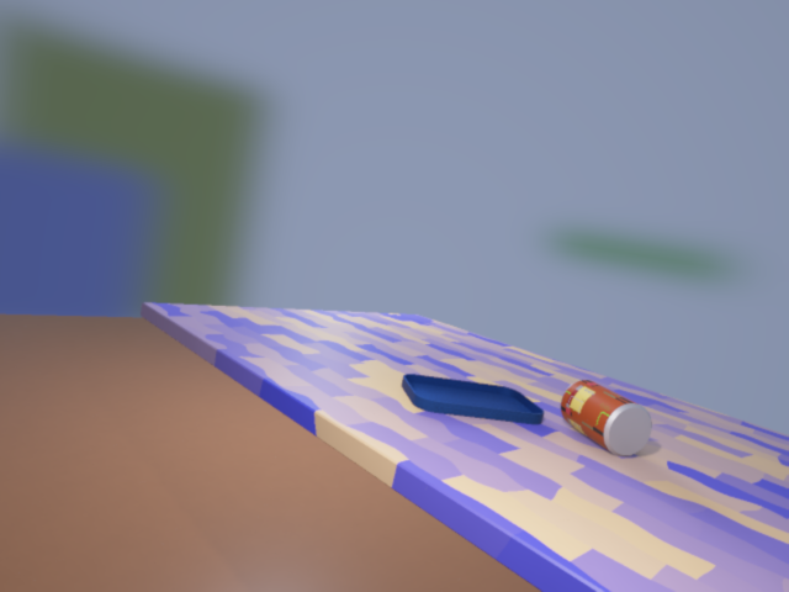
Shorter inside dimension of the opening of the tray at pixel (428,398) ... 12.7 centimetres
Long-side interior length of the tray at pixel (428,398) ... 19.8 centimetres
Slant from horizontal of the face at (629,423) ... 90°
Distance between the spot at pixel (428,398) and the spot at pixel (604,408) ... 24.4 centimetres
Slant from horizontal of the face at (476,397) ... 0°
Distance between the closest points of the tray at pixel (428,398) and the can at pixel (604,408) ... 2.4 centimetres
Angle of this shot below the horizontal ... 6°
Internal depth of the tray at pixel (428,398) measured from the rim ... 1.4 centimetres
